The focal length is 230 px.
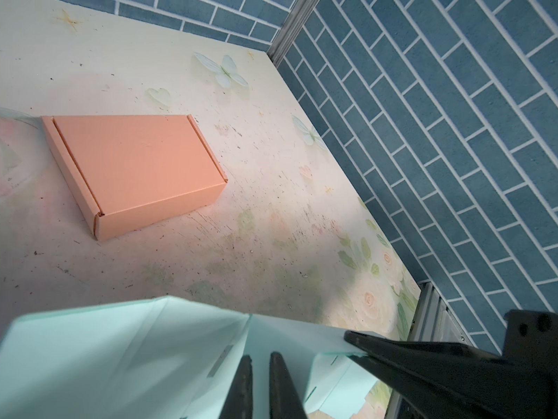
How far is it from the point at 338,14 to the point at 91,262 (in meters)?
0.72

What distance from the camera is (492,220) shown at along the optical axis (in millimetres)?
548

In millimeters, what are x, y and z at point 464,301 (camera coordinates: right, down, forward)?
(465, 220, 617)

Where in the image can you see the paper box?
(116, 355)

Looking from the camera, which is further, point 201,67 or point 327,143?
point 327,143

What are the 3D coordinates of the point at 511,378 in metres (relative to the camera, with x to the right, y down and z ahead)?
(0.098, 0.067, 0.103)

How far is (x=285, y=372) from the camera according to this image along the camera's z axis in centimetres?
7.8

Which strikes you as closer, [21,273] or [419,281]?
[21,273]

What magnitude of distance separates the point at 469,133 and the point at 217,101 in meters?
0.52

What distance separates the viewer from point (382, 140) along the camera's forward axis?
25.06 inches

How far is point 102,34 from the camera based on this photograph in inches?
13.50

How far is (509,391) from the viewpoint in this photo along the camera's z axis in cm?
10.1

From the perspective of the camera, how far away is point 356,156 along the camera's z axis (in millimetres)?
686

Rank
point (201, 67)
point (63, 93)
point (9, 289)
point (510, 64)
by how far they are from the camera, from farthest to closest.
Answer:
point (510, 64)
point (201, 67)
point (63, 93)
point (9, 289)

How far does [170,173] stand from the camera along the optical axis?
253 millimetres

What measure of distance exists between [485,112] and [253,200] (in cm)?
49.6

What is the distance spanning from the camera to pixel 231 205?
0.34 m

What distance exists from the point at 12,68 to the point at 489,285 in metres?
0.90
